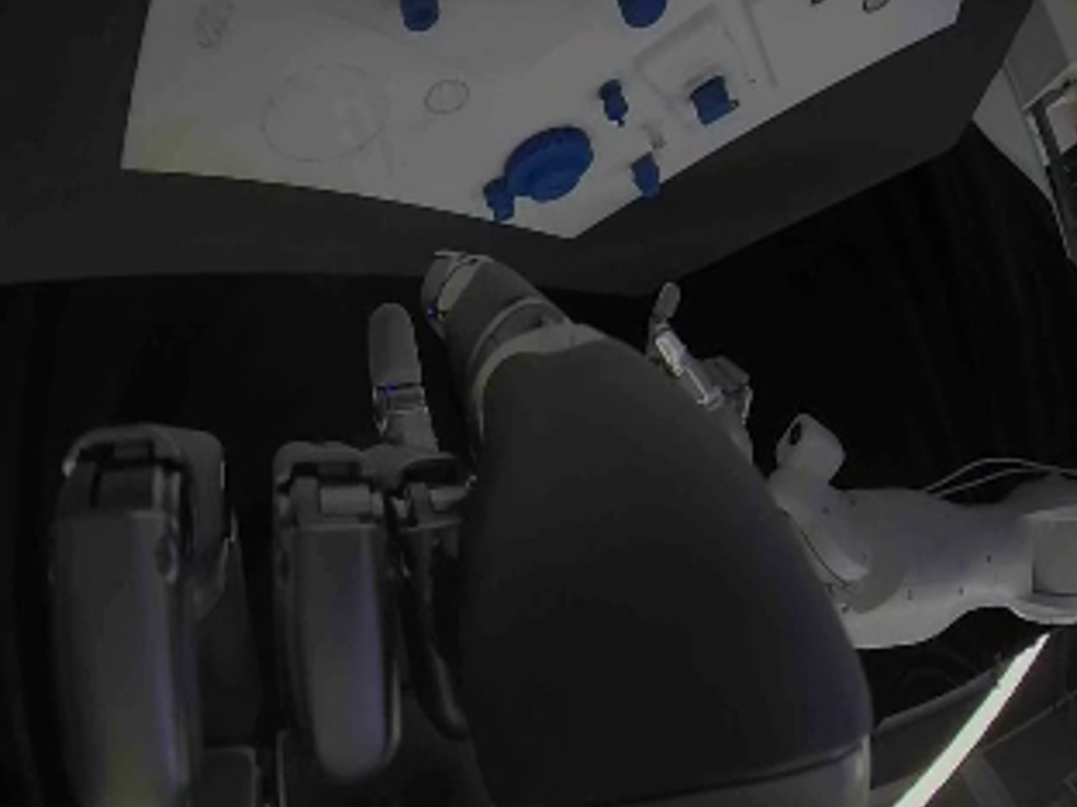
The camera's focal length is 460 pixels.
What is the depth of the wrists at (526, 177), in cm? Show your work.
Actual size ≈ 7.6 cm
Endpoints: (489, 196), (591, 145)
Size in the image = √((591 − 489)² + (196 − 145)²) = 114 px
Distance = focal length × actual size / size in the image = 460 × 7.6 / 114 = 30.7 cm
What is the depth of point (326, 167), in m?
0.239
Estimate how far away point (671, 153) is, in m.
0.351
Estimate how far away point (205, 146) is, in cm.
18.4
